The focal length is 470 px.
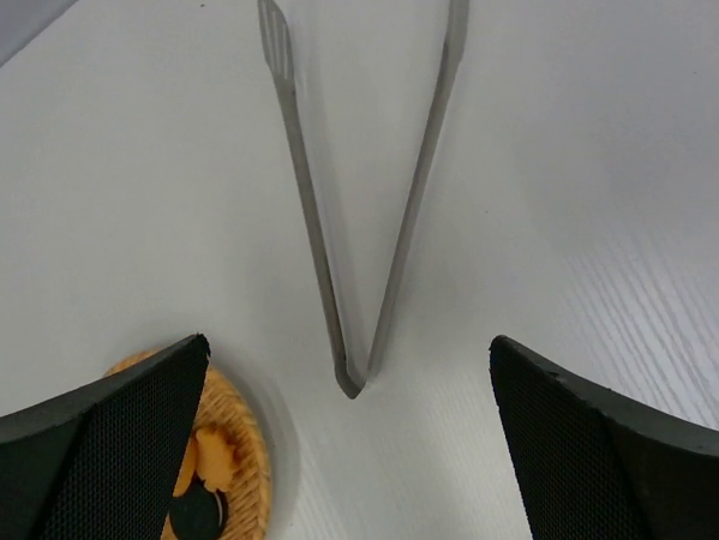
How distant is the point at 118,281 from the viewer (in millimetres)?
385

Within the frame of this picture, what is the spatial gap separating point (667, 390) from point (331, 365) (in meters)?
0.20

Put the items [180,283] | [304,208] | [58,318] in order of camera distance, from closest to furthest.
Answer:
[304,208] → [180,283] → [58,318]

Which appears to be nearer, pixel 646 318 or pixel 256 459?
pixel 646 318

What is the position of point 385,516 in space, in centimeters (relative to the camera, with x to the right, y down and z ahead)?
(1.7, 15.8, 29.6)

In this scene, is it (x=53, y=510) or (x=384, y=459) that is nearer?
(x=53, y=510)

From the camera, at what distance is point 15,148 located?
1.443ft

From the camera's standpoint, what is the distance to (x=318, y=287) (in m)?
0.32

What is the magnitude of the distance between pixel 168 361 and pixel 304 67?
0.28 m

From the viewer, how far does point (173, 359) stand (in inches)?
4.78

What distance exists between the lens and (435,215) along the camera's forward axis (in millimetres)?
298

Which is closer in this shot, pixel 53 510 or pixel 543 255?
pixel 53 510

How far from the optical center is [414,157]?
305 mm

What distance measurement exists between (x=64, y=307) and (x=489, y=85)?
0.39m

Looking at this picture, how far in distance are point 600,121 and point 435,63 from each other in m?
0.11

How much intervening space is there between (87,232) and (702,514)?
0.45m

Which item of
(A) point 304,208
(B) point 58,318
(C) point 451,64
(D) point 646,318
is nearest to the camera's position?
(D) point 646,318

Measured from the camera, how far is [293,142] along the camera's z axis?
33.6cm

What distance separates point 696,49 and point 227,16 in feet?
1.03

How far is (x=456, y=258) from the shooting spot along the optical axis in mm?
291

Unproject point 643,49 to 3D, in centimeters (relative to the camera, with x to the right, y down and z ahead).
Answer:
(15.9, -12.3, 26.3)

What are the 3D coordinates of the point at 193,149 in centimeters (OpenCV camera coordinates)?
(-12.9, -9.4, 36.7)

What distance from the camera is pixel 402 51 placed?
0.31 m
